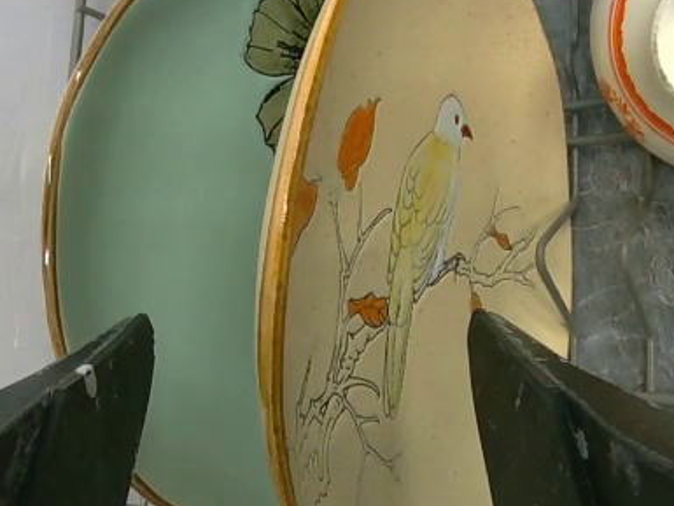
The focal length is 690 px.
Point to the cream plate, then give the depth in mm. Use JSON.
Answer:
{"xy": [414, 261], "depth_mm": 205}

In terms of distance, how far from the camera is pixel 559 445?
94 mm

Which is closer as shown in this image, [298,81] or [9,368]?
[298,81]

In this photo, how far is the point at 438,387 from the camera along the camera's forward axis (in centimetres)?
21.9

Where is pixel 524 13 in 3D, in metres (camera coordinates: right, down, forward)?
(0.063, -0.081, 0.232)

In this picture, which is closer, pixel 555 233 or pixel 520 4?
pixel 520 4

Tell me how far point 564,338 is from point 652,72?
0.368 ft

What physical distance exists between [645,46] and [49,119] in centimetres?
29.1

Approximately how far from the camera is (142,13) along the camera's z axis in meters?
0.18

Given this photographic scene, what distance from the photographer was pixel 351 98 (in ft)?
0.54

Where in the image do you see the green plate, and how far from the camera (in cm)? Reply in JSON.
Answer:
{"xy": [160, 226], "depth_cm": 20.5}

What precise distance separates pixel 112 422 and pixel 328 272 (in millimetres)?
63

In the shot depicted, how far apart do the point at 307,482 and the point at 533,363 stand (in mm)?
59

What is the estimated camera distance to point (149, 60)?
7.63 inches

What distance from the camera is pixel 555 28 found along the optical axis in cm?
30.2

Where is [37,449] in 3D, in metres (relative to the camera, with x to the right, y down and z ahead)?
(-0.039, 0.025, 0.088)

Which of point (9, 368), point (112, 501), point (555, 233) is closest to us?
point (112, 501)

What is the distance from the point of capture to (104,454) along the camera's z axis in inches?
4.51

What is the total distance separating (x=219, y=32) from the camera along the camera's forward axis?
0.22m
